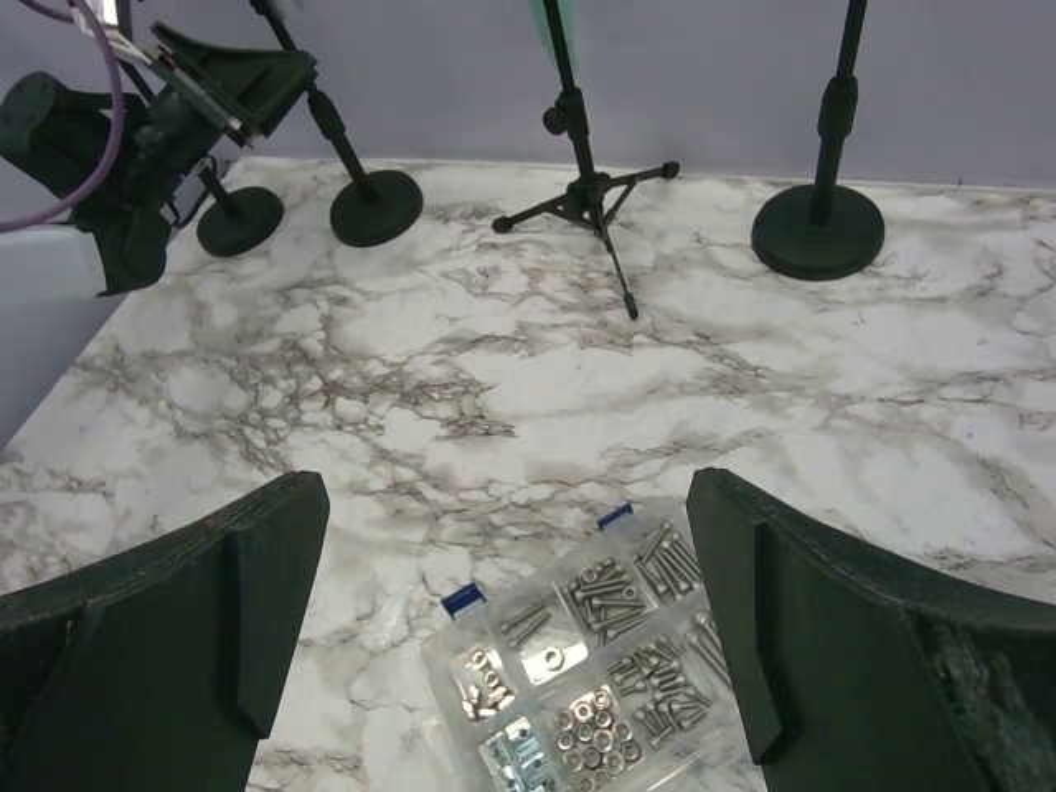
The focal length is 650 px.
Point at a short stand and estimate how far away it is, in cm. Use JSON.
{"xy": [819, 231], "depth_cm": 56.1}
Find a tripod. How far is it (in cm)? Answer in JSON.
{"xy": [581, 205], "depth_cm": 58.8}
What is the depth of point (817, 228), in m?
0.563
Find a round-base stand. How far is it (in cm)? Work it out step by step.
Pixel: (365, 223)
Edge pixels: (336, 232), (416, 186)
Size in the image = √((416 - 336)² + (232 - 186)²) = 92 px
Real size ≈ 10.4 cm
Depth = focal length × real size / size in the image = 650 × 10.4 / 92 = 73.5 cm
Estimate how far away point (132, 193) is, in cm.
50.5
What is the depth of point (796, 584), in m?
0.091
